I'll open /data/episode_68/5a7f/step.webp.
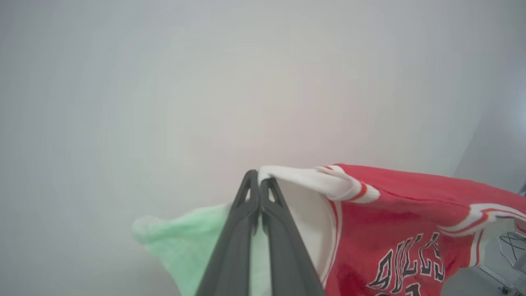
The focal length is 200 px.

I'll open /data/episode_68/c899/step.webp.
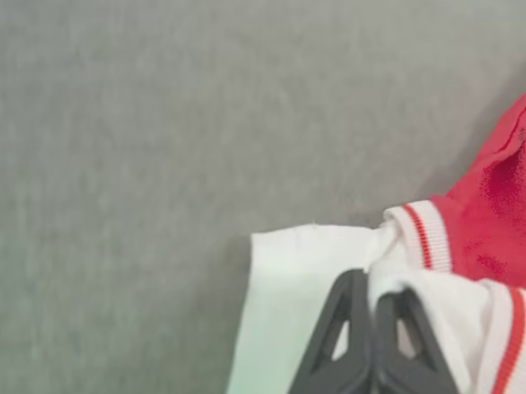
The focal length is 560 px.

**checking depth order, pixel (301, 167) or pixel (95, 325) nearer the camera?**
Pixel (95, 325)

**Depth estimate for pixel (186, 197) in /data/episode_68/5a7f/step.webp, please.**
228 millimetres

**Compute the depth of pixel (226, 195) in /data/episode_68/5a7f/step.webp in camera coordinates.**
237 millimetres

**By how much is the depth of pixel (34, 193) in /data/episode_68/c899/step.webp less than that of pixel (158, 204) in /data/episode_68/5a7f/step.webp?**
62 millimetres

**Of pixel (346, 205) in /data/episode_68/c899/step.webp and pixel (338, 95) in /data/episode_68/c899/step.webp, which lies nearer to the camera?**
Pixel (346, 205) in /data/episode_68/c899/step.webp

